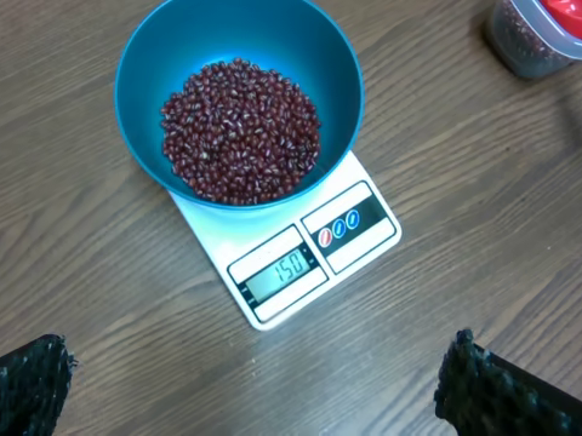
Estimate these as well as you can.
Operator: Need depth of the bowl at (146, 66) from the camera.
A) 0.470 m
B) 0.789 m
C) 0.280 m
Robot: C) 0.280 m
Operator: Depth-wise, pixel (260, 184) or pixel (15, 38): which comes first?
A) pixel (15, 38)
B) pixel (260, 184)
Robot: B) pixel (260, 184)
Operator: What distance separates pixel (380, 241) from the camera?
A) 0.168 m
B) 0.343 m
Robot: B) 0.343 m
Operator: How far back from the lens is the scale at (291, 259)?
A) 0.581 m
B) 0.328 m
Robot: B) 0.328 m
